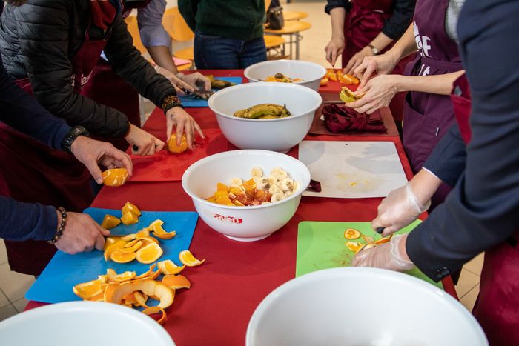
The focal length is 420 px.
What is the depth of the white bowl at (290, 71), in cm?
193.6
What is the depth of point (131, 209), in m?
1.13
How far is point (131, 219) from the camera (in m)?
1.11
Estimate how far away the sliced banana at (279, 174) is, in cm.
115.4
